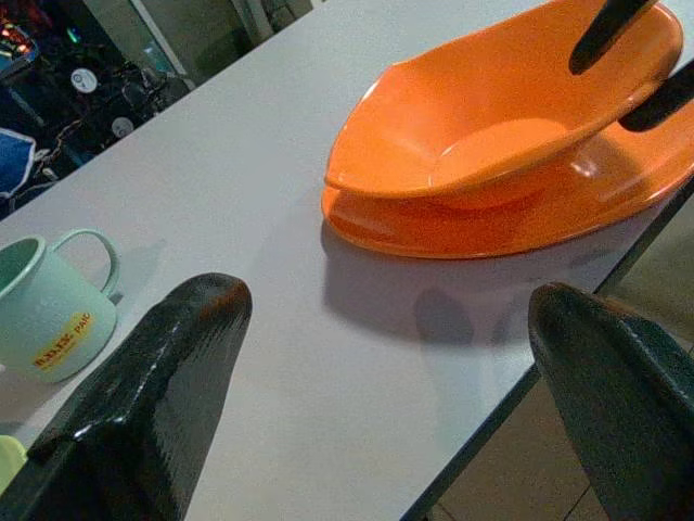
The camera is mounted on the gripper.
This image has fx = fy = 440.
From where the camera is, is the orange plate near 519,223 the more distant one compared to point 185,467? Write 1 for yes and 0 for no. 1
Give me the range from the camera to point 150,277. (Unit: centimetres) It's about 35.3 cm away.
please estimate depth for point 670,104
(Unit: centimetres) Maybe 16.8 cm.
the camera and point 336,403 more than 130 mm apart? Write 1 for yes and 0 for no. 1
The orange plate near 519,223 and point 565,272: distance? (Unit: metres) About 0.036 m, straight-line.
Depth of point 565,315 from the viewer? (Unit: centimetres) About 8.3 cm.
